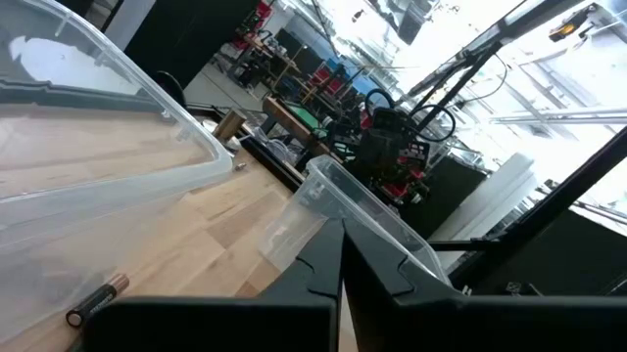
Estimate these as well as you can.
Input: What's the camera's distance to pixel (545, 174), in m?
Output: 4.48
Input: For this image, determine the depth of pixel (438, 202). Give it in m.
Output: 5.04
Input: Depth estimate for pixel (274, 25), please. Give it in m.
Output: 5.58
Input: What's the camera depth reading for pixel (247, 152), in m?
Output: 0.77
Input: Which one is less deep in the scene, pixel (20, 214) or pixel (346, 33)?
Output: pixel (20, 214)
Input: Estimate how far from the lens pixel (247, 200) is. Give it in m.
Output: 0.56
